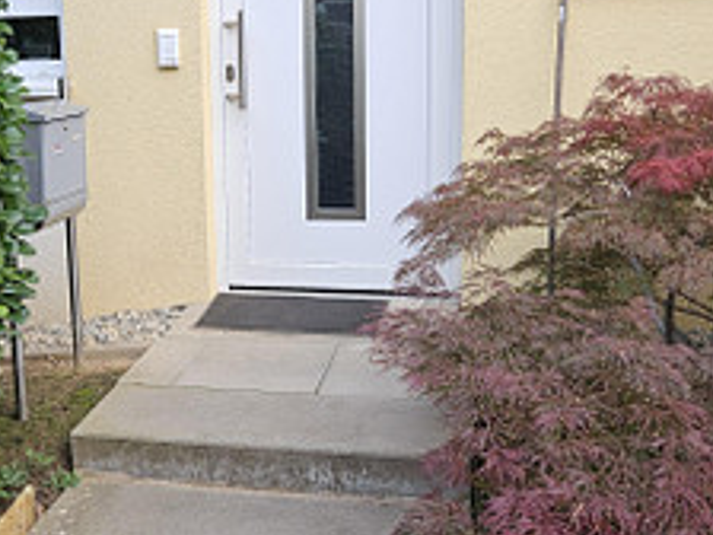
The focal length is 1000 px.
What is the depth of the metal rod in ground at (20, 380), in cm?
367.1
